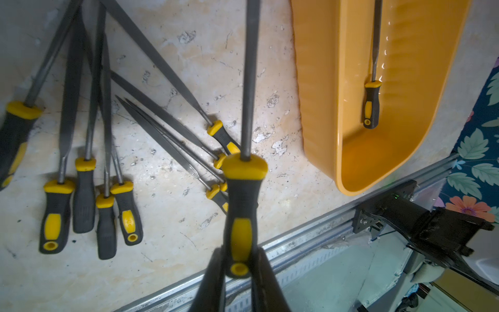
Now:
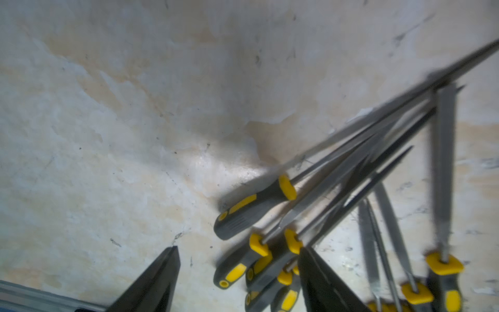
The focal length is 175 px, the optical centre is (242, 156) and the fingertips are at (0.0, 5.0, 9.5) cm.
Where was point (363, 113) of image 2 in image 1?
[53, 17]
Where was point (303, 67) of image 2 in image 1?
out of view
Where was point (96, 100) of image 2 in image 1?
out of view
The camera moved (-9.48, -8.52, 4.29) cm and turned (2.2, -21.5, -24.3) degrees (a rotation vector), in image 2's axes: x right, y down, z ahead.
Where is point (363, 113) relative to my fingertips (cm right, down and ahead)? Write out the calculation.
Match in image 1: (53, 17)
Lens distortion: small
With the camera's turn undone = (53, 17) rotated by (-2.2, 21.5, 24.3) degrees = (210, 15)
Disparity in x = 210 − 363 = -153 px
Pixels from centre = 210 − 242 = -32 px
Depth = (focal length × move right − pixels from centre × move ahead) ÷ disparity = (175 × (-9.48) − (-32) × 4.29) ÷ (-153) = (-1659 − (-137.28)) ÷ (-153) = -1521.72 ÷ (-153) = 9.9 cm
Right of the camera = (x − centre x) × depth ÷ focal length = (363 − 242) × 9.9 ÷ 175 = 6.8 cm
Down from the camera = (y − centre y) × depth ÷ focal length = (113 − 156) × 9.9 ÷ 175 = -2.4 cm
From the fingertips = (right, down, depth) − fingertips = (6.8, -2.4, 9.9) − (0.0, 5.0, 9.5) = (6.8, -7.4, 0.4) cm
Would closing now pinch that exact spot? no
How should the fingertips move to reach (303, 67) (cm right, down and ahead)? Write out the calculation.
Match in image 1: out of view, so can't triangulate
Estimated depth ≈ 9.1 cm
Right of the camera ≈ 3.2 cm
Down from the camera ≈ -4.3 cm
From the fingertips = (right, down, depth) − fingertips = (3.2, -4.3, 9.1) − (0.0, 5.0, 9.5) = (3.2, -9.3, -0.4) cm
Would closing now pinch that exact spot? no
